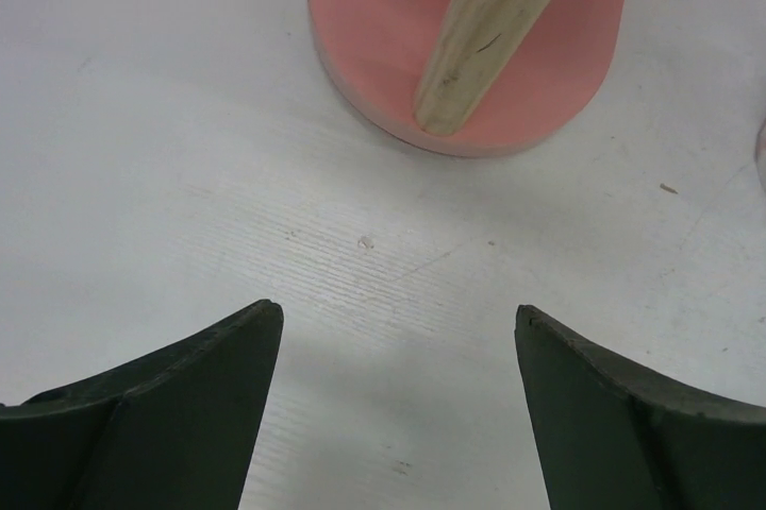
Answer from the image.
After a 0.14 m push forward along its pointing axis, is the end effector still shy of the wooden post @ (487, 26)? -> No
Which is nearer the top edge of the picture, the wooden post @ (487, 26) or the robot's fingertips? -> The wooden post @ (487, 26)
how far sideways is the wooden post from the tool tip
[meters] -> right 0.03
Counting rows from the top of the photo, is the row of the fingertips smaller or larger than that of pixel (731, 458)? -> Smaller
